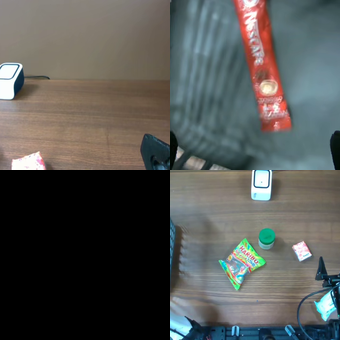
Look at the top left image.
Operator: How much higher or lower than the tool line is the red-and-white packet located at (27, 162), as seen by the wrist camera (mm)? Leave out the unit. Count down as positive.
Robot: 154
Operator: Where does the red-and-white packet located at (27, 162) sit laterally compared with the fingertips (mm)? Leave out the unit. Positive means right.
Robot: -68
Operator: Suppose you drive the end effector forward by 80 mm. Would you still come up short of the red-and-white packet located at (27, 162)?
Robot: Yep.
